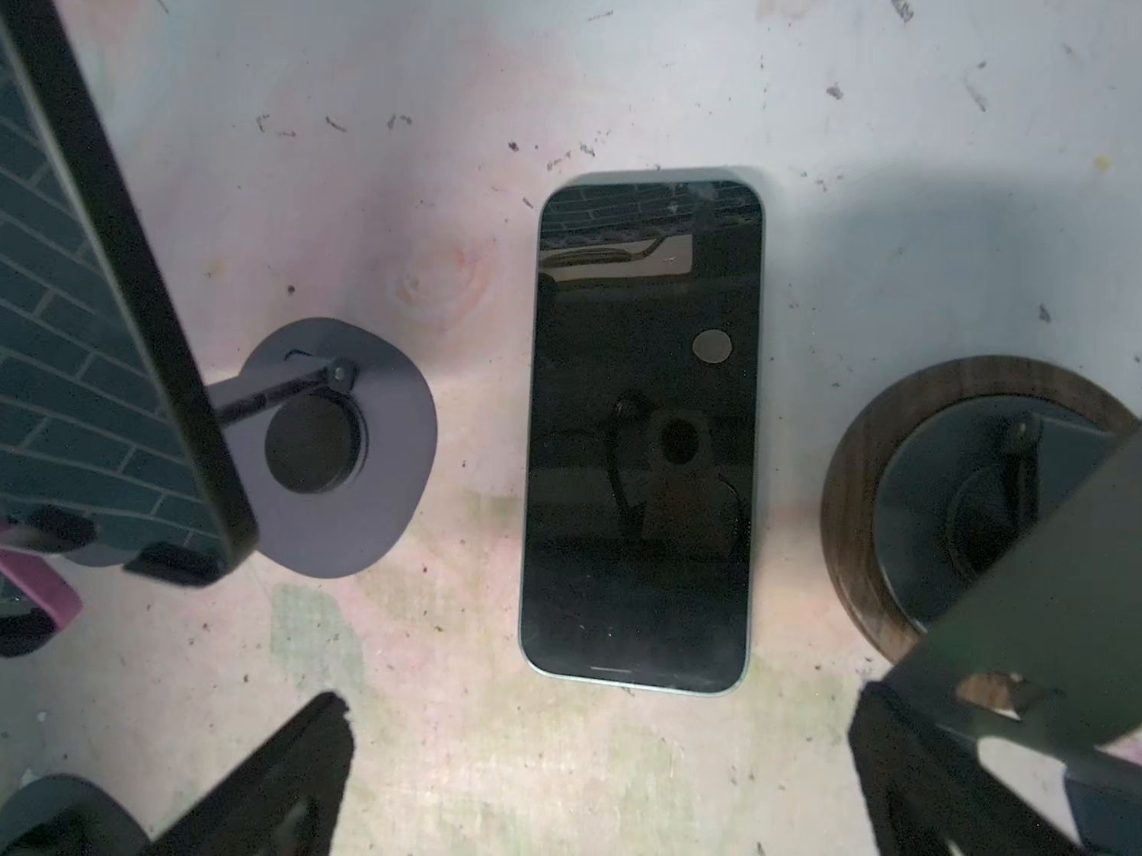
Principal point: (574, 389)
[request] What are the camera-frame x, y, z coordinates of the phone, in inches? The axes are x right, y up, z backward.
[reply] 0.6, -0.1, -6.4
